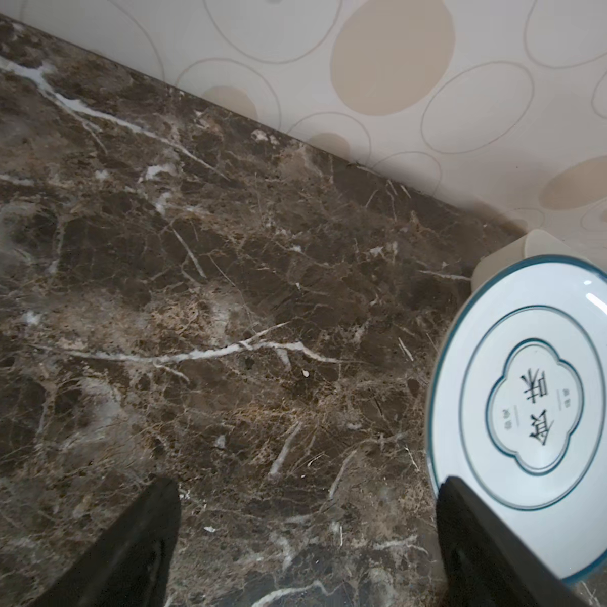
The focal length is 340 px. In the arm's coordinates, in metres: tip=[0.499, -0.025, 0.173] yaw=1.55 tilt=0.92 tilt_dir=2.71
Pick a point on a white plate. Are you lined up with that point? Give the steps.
White plate: at (546, 393)
Where the gripper would land if it went straight down: (192, 464)
Gap right in the picture ≈ 0.185 m
Gap up in the picture ≈ 0.039 m
Picture right, in the arm's axes = (cos(yaw), sin(yaw)) = (cos(1.55), sin(1.55)) = (0.021, 1.000)
Picture up, in the arm's axes = (-sin(yaw), cos(yaw)) = (-1.000, 0.021)
Move = gap right × picture right + gap up × picture up = 0.185 × (0.021, 1.000) + 0.039 × (-1.000, 0.021) = (-0.035, 0.186) m
Target = tip + move = (0.499, -0.025) + (-0.035, 0.186) = (0.464, 0.161) m
Distance to move = √((-0.035)² + 0.186²) = 0.189 m
Lined up (within 0.02 m)? 0.189 ≥ 0.02, so no
